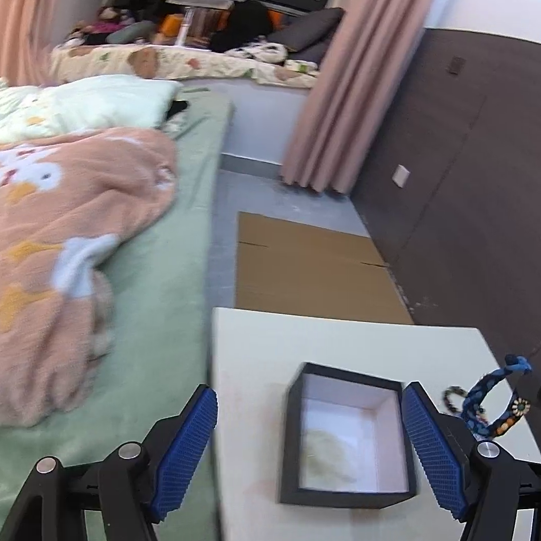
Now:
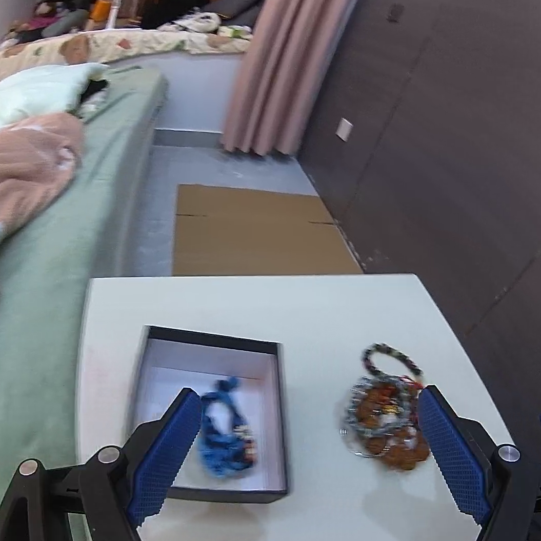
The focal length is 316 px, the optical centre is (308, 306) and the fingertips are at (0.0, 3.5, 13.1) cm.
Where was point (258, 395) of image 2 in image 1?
[372, 422]
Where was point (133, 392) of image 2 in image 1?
[288, 420]
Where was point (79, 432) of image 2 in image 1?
[220, 453]
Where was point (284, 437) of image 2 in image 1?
[410, 452]
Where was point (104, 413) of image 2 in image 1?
[243, 435]
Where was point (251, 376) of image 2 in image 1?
[367, 407]
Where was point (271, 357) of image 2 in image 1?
[394, 393]
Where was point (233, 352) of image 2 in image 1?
[367, 387]
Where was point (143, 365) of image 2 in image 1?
[300, 397]
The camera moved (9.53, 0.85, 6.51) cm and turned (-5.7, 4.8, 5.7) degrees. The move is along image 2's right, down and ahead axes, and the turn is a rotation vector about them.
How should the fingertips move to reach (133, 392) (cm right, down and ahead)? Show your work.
Same point in image 1: (288, 420)
Lens distortion: too large to triangulate
Estimated depth ≈ 17.9 cm
Right of the camera ≈ -11.5 cm
Down from the camera ≈ 5.6 cm
Offset = (right, down, depth) − fingertips = (-11.5, 5.6, 17.9) − (0.0, 3.5, 13.1) = (-11.5, 2.1, 4.8) cm
Between the fingers? no
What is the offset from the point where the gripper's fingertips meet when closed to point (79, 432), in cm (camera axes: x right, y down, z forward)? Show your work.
Same point in image 1: (220, 453)
Lens distortion: too large to triangulate
Estimated depth ≈ 18.8 cm
Right of the camera ≈ -18.2 cm
Down from the camera ≈ 10.1 cm
Offset = (right, down, depth) − fingertips = (-18.2, 10.1, 18.8) − (0.0, 3.5, 13.1) = (-18.2, 6.6, 5.7) cm
Between the fingers? no
